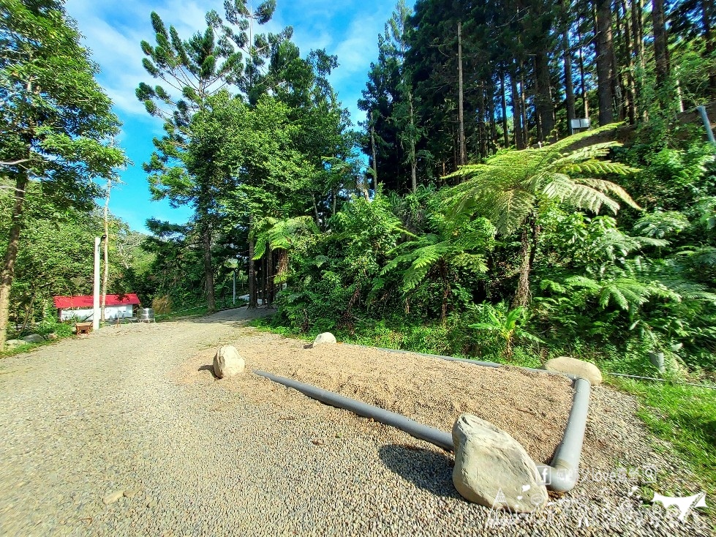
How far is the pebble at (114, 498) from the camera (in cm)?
197.6
